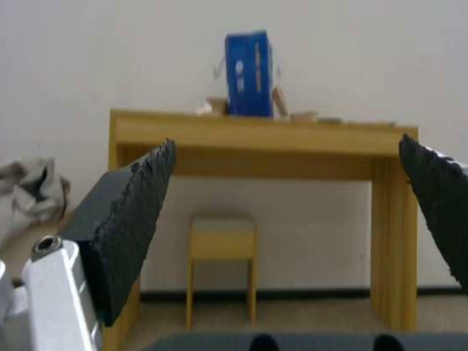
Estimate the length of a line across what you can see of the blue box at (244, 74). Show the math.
Physical size: about 22.0 cm
Opposite edges: (226, 75), (271, 74)
Size in pixels = sqrt((271 - 226)^2 + (75 - 74)^2) = 45 px
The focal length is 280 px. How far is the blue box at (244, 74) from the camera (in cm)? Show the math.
Distance = focal length * physical size / size in pixels = 280 * 22.0 / 45 = 136.9 cm
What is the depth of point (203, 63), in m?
1.673
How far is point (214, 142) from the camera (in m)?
1.225
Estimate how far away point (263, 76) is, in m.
1.324
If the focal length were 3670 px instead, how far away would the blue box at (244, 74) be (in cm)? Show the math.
Distance = focal length * physical size / size in pixels = 3670 * 22.0 / 45 = 1794.2 cm
